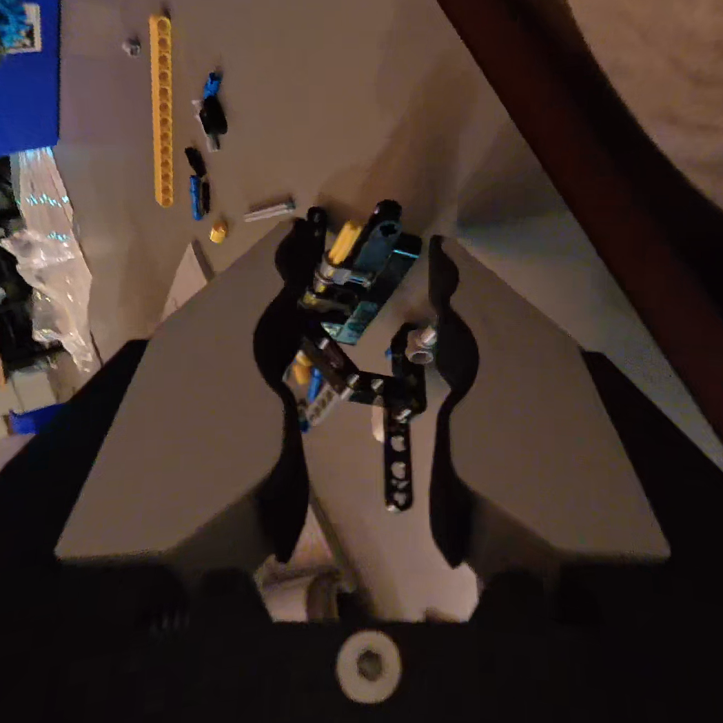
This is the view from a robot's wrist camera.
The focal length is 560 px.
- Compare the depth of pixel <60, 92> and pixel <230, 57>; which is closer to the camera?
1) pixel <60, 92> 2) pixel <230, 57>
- 2) pixel <230, 57>
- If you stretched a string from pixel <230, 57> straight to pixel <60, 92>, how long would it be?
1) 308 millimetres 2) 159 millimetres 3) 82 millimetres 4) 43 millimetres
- 1) 308 millimetres
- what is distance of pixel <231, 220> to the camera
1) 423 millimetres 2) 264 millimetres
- 2) 264 millimetres
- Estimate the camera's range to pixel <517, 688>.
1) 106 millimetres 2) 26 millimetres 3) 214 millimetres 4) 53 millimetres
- 4) 53 millimetres
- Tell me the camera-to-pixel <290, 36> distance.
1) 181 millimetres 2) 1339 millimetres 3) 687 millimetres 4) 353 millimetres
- 1) 181 millimetres
